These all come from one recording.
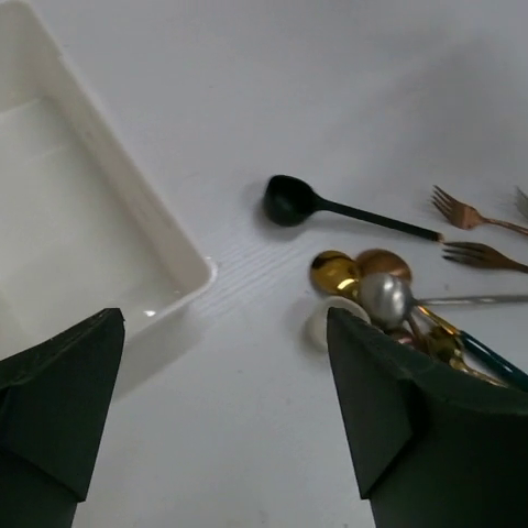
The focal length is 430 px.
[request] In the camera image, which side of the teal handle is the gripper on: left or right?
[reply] left
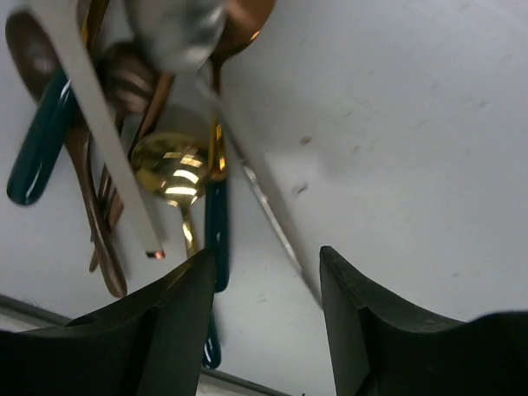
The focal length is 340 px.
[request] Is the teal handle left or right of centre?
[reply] left
